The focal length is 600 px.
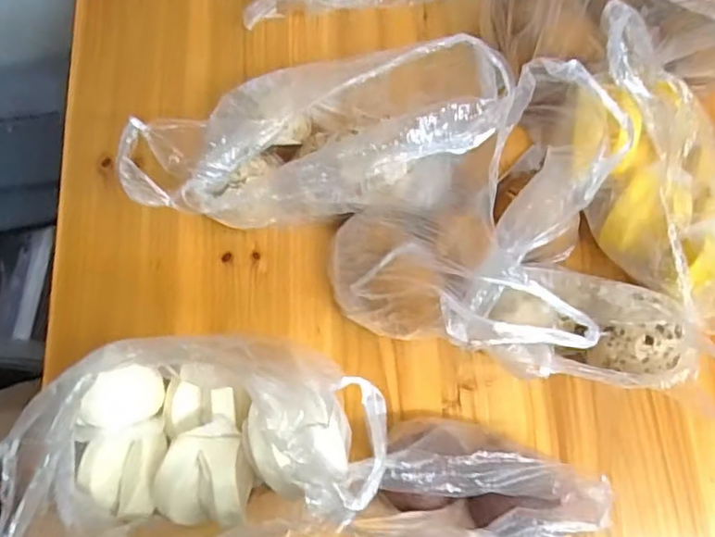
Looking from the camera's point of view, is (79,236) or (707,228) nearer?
(707,228)

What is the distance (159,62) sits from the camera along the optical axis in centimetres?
66.4

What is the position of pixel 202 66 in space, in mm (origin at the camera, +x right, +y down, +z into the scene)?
(-170, -222, 663)

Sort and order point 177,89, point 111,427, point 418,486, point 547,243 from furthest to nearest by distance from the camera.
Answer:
point 177,89 → point 547,243 → point 111,427 → point 418,486

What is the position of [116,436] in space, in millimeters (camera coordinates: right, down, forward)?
(-204, 142, 512)

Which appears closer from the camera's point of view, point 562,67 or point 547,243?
point 562,67

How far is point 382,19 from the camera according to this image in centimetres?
68.4

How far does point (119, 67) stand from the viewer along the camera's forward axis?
0.660 metres

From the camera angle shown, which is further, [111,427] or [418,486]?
[111,427]

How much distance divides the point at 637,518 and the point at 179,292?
19.00 inches

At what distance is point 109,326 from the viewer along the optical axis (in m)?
0.586

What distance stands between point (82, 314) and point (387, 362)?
301mm

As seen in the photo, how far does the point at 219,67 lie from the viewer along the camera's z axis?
2.172 feet

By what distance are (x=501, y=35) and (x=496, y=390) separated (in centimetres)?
35.6

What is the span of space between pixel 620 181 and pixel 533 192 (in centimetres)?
10.4

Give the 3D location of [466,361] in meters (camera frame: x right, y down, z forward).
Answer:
(0.106, 0.091, 0.588)

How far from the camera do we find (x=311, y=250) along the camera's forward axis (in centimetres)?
60.7

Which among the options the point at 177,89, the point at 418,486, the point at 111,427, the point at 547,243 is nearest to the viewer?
the point at 418,486

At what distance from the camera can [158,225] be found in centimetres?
61.6

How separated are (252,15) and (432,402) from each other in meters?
0.437

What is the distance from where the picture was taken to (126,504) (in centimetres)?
51.2

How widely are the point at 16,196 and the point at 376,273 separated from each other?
2.637 feet

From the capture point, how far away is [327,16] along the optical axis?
26.69 inches
